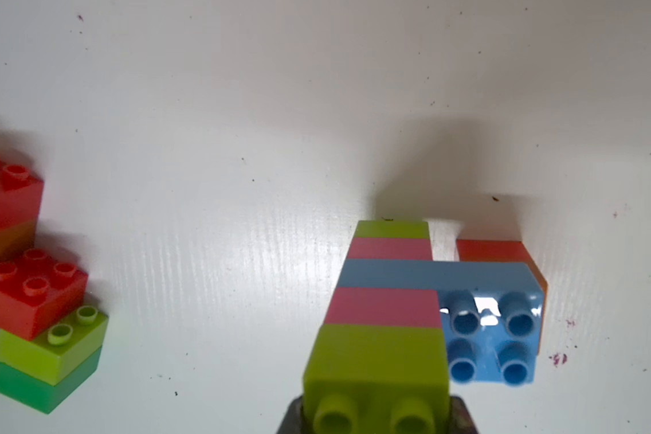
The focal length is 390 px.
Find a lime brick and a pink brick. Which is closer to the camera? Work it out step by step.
Lime brick: at (376, 402), depth: about 8.0 cm
Pink brick: at (357, 307), depth: about 10.6 cm
Compare the depths: 8.0 < 10.6
Closer: lime brick
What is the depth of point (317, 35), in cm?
16.5
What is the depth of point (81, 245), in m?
0.199
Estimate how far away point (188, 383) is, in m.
0.217
